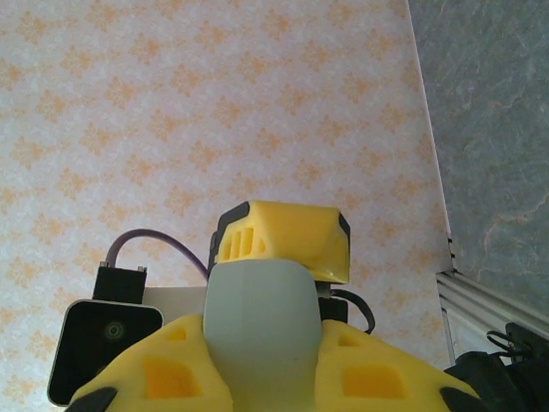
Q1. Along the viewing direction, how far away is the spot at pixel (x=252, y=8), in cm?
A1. 71.0 centimeters

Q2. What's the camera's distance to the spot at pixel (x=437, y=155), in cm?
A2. 67.1 centimeters

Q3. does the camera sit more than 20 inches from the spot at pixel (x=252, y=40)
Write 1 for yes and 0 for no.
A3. 1

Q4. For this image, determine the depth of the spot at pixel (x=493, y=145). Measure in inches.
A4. 20.3 inches

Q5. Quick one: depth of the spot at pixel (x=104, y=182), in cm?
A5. 71.7 centimeters

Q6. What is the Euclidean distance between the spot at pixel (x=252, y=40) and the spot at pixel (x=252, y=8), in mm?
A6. 59 millimeters

